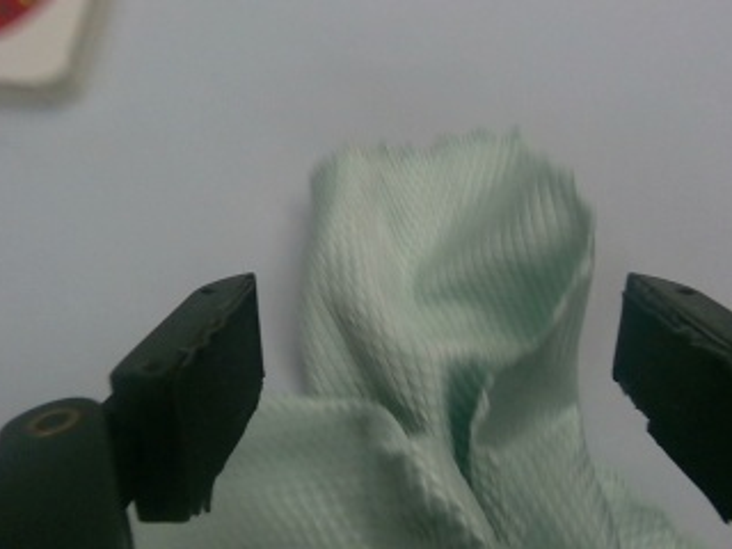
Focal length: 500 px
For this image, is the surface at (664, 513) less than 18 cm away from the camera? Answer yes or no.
yes
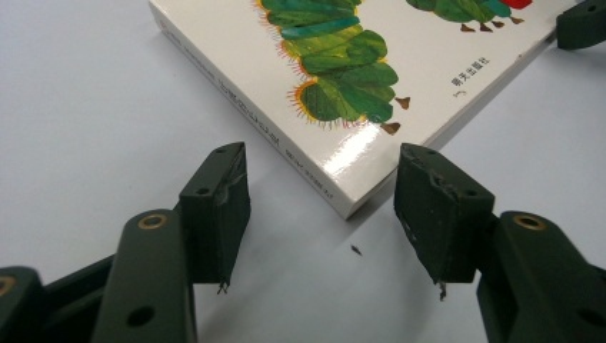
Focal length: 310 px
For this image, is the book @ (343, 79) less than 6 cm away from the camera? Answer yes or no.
no
